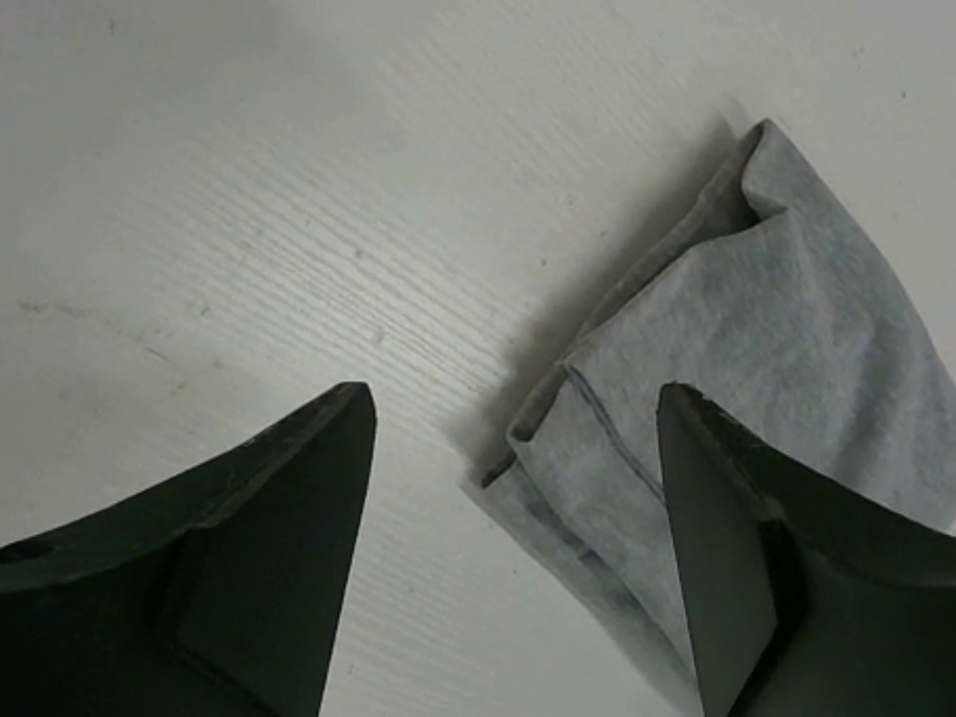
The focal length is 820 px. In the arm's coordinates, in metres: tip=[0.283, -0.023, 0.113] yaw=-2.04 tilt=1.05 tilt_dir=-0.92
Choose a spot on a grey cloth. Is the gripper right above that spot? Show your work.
Grey cloth: at (766, 305)
Where the gripper would land: (303, 376)
Offset right in the picture ~ 0.154 m
Offset up in the picture ~ 0.021 m
Picture right, in the arm's axes = (cos(yaw), sin(yaw)) = (cos(-2.04), sin(-2.04)) = (-0.452, -0.892)
Picture up, in the arm's axes = (-sin(yaw), cos(yaw)) = (0.892, -0.452)
Move = offset right * picture right + offset up * picture up = 0.154 * (-0.452, -0.892) + 0.021 * (0.892, -0.452) = (-0.051, -0.147) m
Goal = tip + move = (0.283, -0.023) + (-0.051, -0.147) = (0.232, -0.170) m
Length of the move = sqrt((-0.051)**2 + (-0.147)**2) = 0.156 m
Lined up (within 0.02 m)? 0.156 >= 0.02, so no
